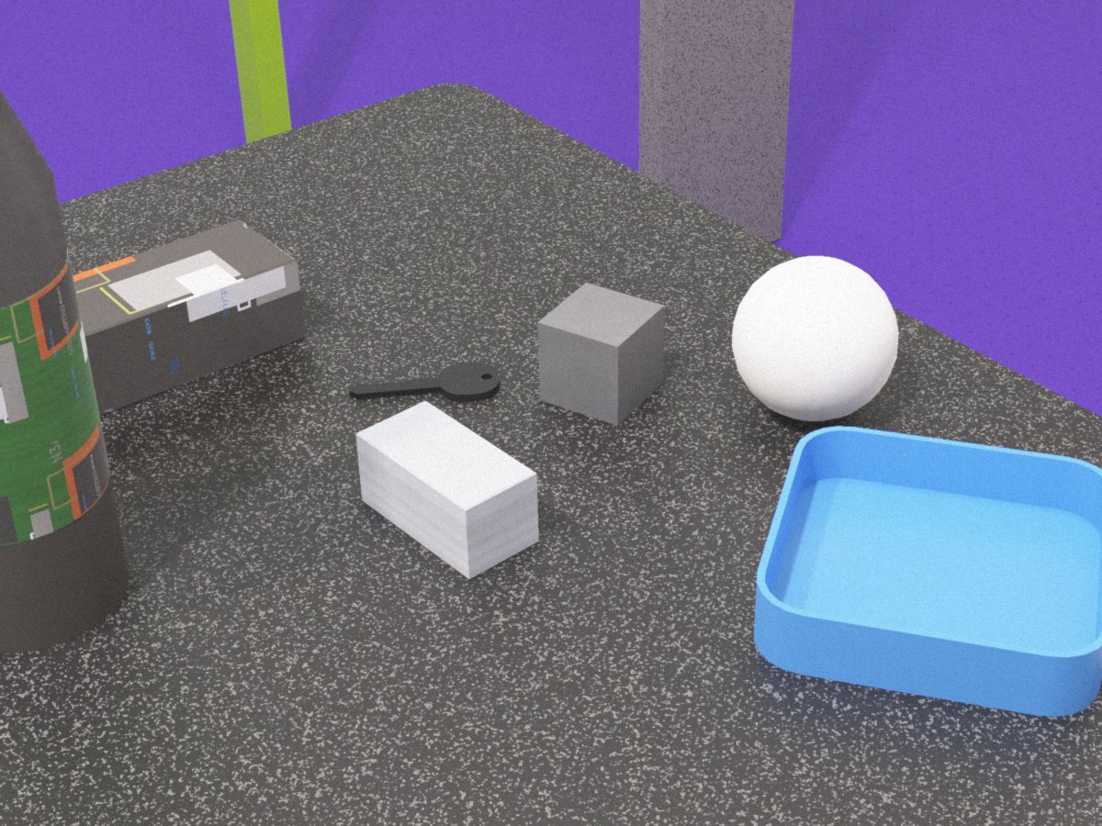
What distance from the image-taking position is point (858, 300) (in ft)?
1.982

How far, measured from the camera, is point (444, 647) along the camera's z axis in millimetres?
540

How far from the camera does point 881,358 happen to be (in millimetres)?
608

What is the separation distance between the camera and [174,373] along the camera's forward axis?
659 mm

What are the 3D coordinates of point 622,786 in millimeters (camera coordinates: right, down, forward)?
(19, 101, 492)

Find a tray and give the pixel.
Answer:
(937, 571)

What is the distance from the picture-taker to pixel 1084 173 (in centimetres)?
213.7

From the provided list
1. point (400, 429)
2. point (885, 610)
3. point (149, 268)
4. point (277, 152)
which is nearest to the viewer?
point (885, 610)

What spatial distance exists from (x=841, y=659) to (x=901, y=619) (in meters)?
0.032

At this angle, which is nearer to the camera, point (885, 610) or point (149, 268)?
point (885, 610)

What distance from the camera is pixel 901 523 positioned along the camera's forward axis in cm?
58.1

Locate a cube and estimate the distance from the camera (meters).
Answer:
[601,352], 0.624 meters

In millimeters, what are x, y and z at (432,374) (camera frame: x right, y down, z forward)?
(-44, -14, 666)

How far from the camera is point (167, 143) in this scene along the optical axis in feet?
7.406

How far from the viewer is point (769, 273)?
2.040ft

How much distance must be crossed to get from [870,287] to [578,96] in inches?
70.04

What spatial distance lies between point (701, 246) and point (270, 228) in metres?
0.181

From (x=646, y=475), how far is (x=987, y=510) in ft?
0.368
